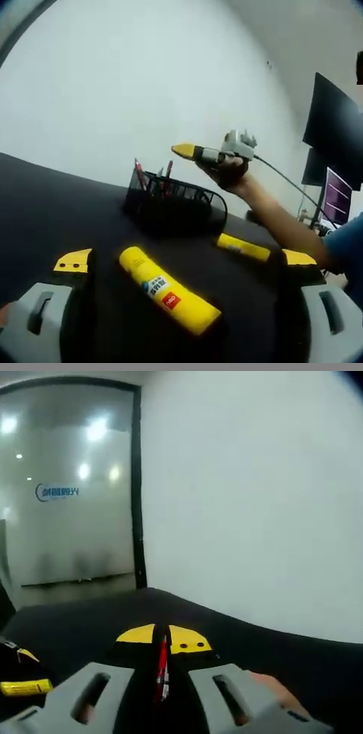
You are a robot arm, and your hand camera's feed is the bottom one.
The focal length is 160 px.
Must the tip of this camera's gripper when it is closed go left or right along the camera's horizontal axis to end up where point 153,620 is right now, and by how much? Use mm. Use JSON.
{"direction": "left", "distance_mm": 79}

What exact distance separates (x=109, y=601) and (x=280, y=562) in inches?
24.94

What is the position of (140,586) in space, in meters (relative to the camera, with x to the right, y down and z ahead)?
(-0.231, 0.196, 0.871)

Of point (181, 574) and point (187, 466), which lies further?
point (181, 574)

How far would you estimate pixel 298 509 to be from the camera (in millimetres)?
277

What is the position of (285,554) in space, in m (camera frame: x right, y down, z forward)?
(0.244, 0.005, 0.317)

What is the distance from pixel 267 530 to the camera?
0.349 m

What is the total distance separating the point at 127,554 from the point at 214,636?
0.648 meters

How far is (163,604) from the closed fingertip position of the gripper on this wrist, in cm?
48.2

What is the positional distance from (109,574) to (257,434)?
0.871 m

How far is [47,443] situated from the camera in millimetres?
478

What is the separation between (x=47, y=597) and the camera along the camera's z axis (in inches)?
22.41

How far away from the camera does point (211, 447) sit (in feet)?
1.420

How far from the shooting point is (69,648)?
0.258 m

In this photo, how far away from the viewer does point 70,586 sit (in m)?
0.649

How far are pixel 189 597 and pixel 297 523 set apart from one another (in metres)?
0.457

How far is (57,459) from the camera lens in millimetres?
544

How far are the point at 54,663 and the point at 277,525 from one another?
0.585m

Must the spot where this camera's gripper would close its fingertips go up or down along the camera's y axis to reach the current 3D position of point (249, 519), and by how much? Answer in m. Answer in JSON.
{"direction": "up", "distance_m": 0.139}

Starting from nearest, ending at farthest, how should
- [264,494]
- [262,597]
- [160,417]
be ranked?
1. [264,494]
2. [262,597]
3. [160,417]

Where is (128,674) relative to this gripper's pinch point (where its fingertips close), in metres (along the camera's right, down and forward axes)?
(-0.018, -0.005, -0.080)

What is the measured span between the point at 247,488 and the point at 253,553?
17.0 centimetres

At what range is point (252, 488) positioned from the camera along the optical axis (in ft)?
1.182

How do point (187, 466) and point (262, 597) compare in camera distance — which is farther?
point (187, 466)

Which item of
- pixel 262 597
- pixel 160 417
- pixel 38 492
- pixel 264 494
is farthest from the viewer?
pixel 160 417

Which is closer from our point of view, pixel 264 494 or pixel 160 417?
pixel 264 494

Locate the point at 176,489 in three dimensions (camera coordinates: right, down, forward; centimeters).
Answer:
(-1.6, -24.8, 59.5)
